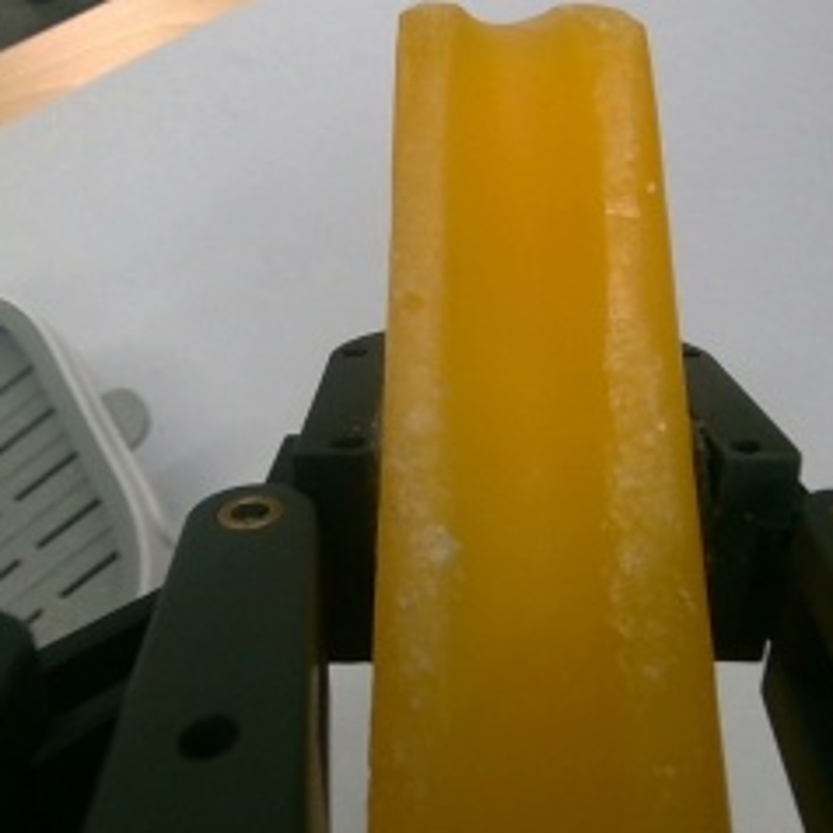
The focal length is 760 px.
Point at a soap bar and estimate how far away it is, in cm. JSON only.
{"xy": [544, 694], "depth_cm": 6.9}
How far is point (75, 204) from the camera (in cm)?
29.5
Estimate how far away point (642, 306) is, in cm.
8.3
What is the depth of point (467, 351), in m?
0.081
